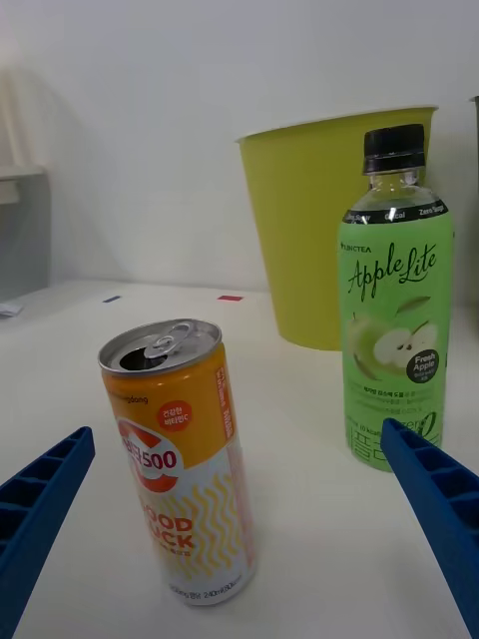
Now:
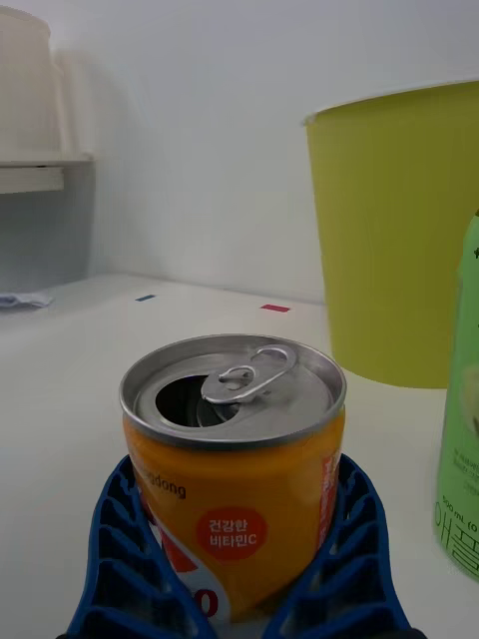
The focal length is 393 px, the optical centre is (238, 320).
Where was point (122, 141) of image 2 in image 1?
[74, 153]
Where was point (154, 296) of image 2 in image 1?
[119, 296]
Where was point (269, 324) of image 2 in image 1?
[226, 312]
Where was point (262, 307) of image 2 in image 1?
[219, 298]
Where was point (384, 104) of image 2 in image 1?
[294, 132]
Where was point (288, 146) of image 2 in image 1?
[229, 155]
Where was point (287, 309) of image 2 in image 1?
[241, 297]
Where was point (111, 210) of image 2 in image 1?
[69, 219]
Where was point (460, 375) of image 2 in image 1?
[344, 327]
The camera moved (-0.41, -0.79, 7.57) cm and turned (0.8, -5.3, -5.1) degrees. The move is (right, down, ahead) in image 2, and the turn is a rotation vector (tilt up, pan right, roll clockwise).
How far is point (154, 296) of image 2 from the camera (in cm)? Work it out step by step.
Match in image 1: (119, 296)
Lens distortion: small
Corrected for the turn = (119, 296) rotated by (-0.8, 5.3, 5.1) degrees = (160, 293)
Shift in x = 160 - 154 = 6 px, too small to triangulate
Depth ≈ 70.1 cm
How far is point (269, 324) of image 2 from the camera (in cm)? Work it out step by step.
Match in image 1: (226, 312)
Lens distortion: small
Corrected for the turn = (226, 312) rotated by (-0.8, 5.3, 5.1) degrees = (263, 318)
Shift in x = 263 - 269 = -6 px, too small to triangulate
Depth ≈ 51.6 cm
